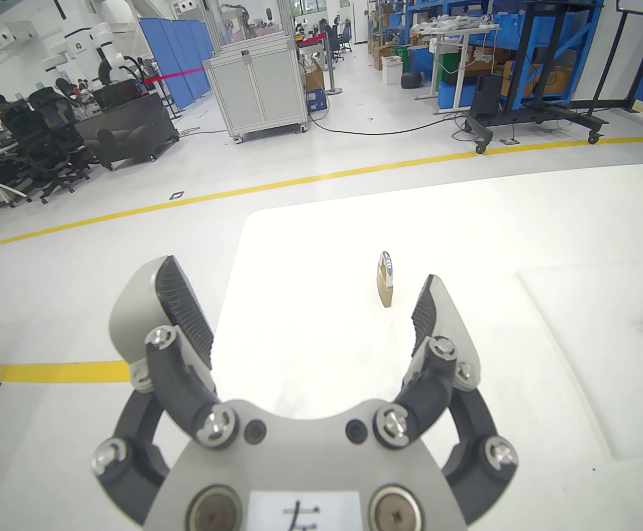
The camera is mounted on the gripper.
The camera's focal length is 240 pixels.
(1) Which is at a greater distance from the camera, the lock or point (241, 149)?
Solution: Point (241, 149).
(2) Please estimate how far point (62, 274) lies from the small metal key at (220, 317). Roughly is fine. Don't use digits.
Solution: Not found.
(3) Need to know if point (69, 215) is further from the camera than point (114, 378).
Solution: Yes.
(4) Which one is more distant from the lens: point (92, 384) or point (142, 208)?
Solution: Point (142, 208).
